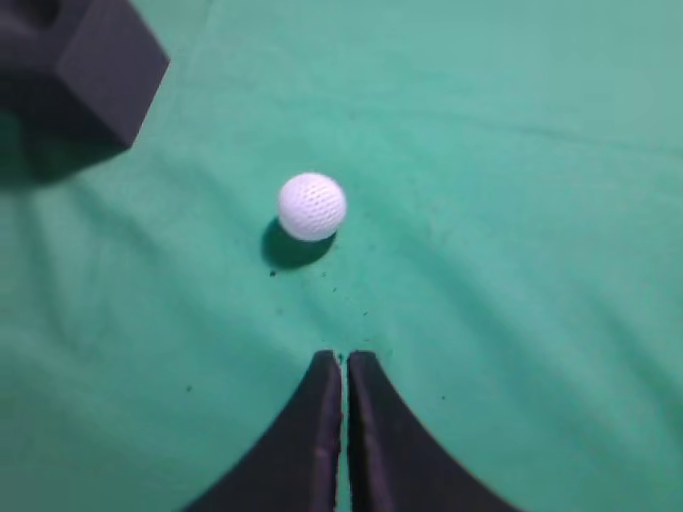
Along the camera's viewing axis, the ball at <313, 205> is 28.7 cm out.
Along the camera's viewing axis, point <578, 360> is 26.9 cm out.
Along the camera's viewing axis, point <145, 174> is 35.4 cm out.
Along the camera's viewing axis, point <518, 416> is 26.2 cm out.
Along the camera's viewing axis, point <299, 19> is 39.5 cm out.
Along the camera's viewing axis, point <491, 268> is 29.5 cm out.
